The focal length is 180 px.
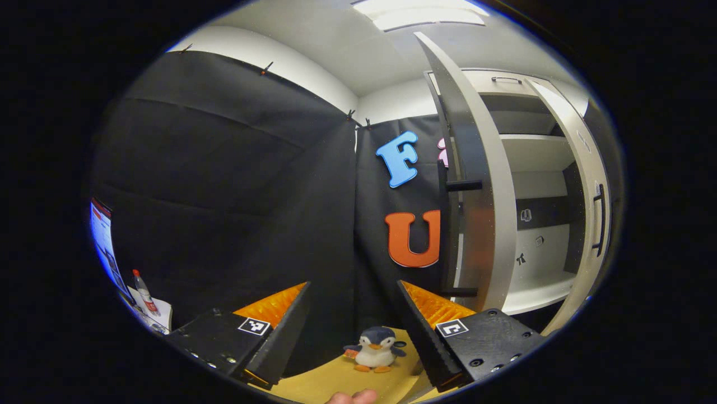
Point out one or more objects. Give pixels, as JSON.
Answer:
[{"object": "yellow table", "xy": [336, 381]}, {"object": "lit screen", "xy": [101, 235]}, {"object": "cabinet", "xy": [538, 292]}, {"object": "penguin plush", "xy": [376, 349]}, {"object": "small red-capped bottle", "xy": [143, 292]}]

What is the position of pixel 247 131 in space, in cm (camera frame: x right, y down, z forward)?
(-41.0, -30.8, 51.8)

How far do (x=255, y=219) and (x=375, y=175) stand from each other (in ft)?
2.41

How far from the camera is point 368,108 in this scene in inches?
72.63

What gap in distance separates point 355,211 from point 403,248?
13.74 inches

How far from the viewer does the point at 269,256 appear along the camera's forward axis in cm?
55.9

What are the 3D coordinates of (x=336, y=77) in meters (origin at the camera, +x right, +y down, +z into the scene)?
(-0.250, -1.661, 1.547)

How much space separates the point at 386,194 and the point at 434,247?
0.43 metres

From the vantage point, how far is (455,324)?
6.3 centimetres

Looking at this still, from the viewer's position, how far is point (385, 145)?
1096 millimetres

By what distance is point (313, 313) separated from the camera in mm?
627

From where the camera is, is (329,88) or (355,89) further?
(355,89)

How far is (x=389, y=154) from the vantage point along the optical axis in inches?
42.03

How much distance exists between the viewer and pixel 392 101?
166.1 cm

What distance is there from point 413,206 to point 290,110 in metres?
0.82

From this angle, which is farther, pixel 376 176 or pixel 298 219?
pixel 376 176

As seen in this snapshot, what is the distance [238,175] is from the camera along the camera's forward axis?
50.4 cm

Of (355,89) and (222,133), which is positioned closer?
(222,133)
